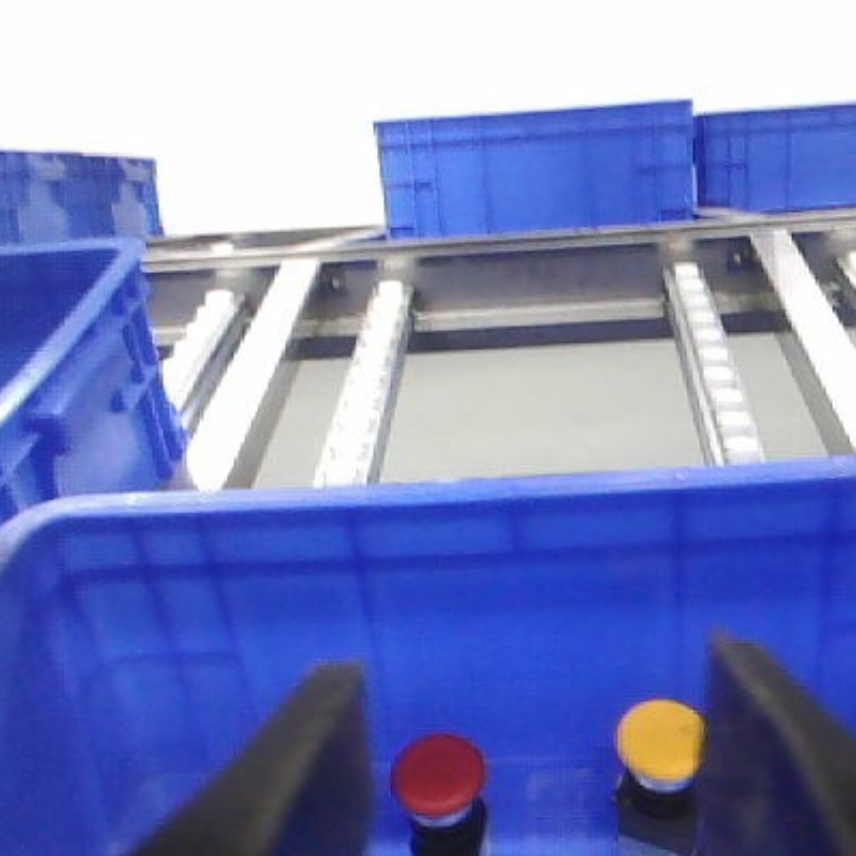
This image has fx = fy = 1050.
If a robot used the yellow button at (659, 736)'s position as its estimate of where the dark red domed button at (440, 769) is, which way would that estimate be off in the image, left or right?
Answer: Right.
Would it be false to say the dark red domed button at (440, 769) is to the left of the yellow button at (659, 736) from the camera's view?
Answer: No.
